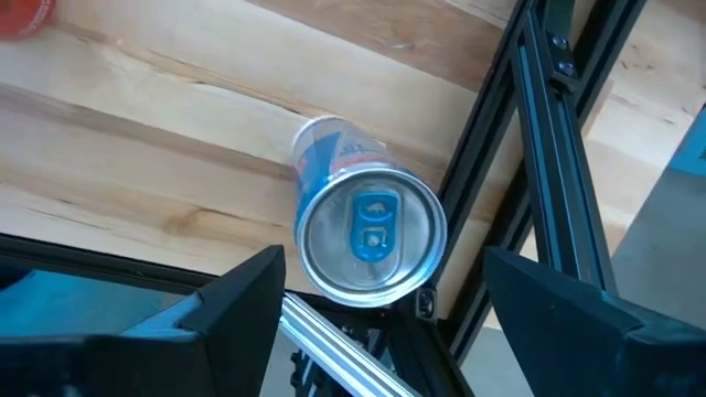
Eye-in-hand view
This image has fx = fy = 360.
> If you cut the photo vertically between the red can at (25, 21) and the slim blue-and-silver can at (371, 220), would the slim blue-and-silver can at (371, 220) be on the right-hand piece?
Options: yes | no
yes
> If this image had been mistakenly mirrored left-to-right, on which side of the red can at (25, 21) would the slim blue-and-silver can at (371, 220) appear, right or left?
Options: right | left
left
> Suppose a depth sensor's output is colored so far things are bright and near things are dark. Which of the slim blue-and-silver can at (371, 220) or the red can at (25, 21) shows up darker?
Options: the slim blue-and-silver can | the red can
the slim blue-and-silver can
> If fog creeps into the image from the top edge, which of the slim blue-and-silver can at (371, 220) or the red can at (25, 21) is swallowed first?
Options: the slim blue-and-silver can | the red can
the red can
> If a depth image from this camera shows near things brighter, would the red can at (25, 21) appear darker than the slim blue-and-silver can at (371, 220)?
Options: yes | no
yes
